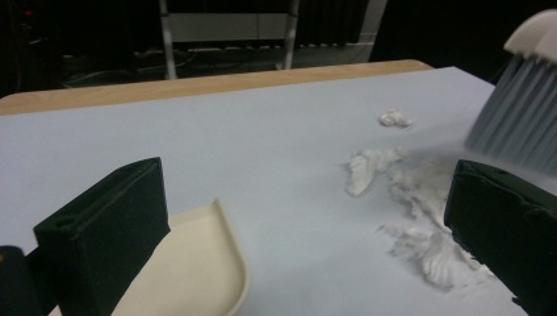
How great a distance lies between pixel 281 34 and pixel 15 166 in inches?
72.82

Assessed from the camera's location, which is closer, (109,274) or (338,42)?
(109,274)

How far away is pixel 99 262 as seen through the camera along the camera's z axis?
59mm

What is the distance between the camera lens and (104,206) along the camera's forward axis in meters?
0.062

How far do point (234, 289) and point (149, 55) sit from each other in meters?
1.984

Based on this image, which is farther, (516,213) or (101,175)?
(101,175)

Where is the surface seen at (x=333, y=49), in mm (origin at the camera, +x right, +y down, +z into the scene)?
(482, -969, 2532)

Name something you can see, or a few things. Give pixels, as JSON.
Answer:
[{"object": "grey bristles", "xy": [519, 119]}]

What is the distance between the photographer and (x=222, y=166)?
0.963 feet

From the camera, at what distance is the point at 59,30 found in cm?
156.5

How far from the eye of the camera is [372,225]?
25.6cm

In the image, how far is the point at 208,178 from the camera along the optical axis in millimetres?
279

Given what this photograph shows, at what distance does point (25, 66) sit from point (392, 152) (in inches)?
55.49

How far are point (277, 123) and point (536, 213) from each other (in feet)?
1.045

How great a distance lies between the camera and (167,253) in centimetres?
21.3

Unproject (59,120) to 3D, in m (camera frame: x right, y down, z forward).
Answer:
(-0.251, -0.043, 0.324)

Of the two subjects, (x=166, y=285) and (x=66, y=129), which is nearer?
(x=166, y=285)

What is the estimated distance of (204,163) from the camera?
0.294 metres
